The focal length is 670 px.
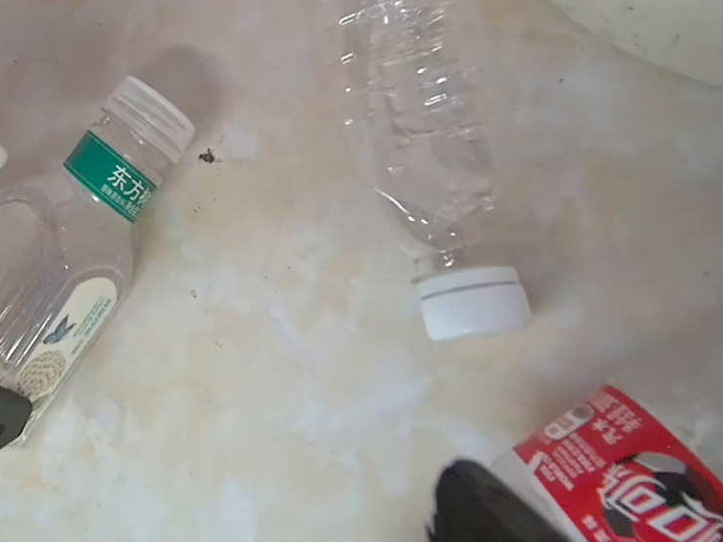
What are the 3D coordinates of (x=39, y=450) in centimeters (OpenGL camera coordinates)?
(-14.0, -7.8, -28.8)

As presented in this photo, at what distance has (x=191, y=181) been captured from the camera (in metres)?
0.30

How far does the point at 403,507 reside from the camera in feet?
0.87

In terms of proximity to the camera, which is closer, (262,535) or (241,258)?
(262,535)

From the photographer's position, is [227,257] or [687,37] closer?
[687,37]

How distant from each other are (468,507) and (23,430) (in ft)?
0.80

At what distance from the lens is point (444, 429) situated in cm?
27.0

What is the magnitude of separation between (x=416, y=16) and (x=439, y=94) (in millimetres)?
37

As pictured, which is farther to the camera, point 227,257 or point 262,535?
point 227,257

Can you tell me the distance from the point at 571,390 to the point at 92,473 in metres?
0.18

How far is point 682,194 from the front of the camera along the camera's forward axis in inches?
10.83

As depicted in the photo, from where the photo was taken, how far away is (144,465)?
28.0 centimetres

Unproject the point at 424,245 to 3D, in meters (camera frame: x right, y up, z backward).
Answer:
(0.021, 0.011, -0.280)

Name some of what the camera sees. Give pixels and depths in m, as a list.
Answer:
- white-capped bottle [410, 114]: 0.292 m
- red-labelled bottle [667, 524]: 0.201 m
- green-labelled bottle [61, 270]: 0.248 m

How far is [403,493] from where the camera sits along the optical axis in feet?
0.88

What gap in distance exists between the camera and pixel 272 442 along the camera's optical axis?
0.905 feet

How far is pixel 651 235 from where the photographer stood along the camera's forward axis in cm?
27.4

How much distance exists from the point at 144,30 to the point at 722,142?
0.24 m
